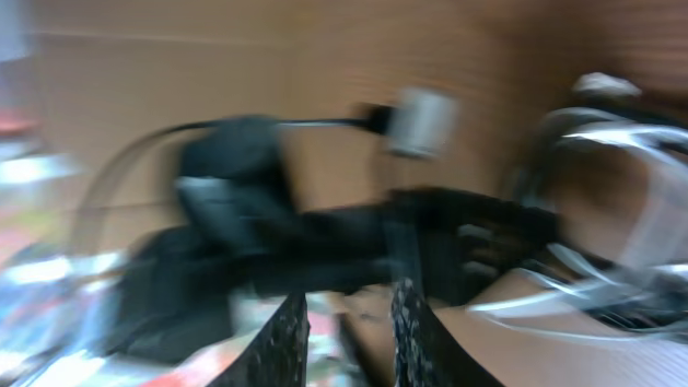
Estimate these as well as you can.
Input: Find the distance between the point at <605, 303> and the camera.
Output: It's 21.7 centimetres away.
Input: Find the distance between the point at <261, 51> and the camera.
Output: It's 83.3 centimetres away.
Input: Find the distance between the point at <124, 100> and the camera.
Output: It's 78.4 centimetres away.
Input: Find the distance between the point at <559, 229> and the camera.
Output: It's 20.8 centimetres away.
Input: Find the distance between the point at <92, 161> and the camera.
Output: It's 81.0 centimetres away.
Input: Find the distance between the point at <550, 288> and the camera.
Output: It's 25.4 centimetres away.
